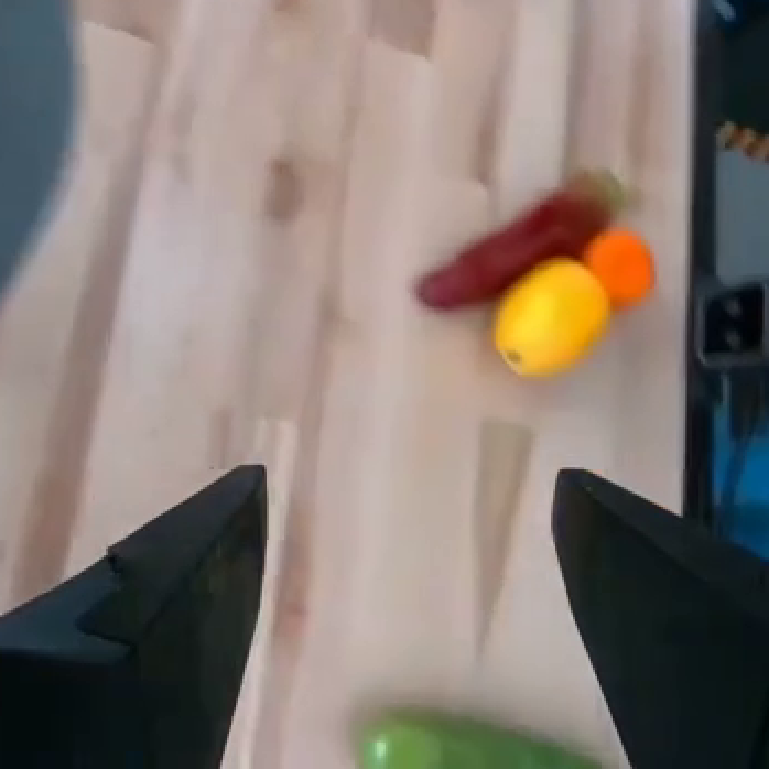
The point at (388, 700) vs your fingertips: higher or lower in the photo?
The point at (388, 700) is lower in the photo.
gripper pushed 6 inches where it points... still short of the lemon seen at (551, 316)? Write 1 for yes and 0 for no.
1
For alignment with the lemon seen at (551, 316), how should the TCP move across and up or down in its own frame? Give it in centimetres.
It's 8.0 centimetres to the right and 3.2 centimetres down.
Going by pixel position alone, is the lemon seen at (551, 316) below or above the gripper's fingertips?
In the image, the lemon seen at (551, 316) is above the gripper's fingertips.
